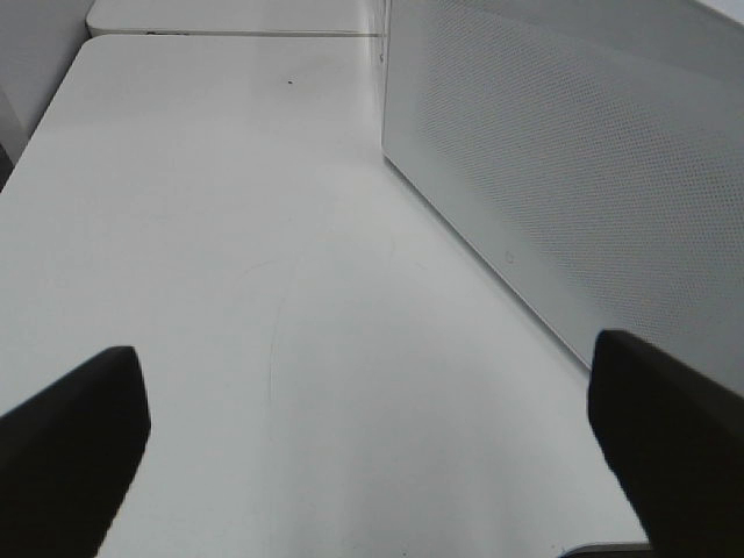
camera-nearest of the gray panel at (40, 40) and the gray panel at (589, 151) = the gray panel at (589, 151)
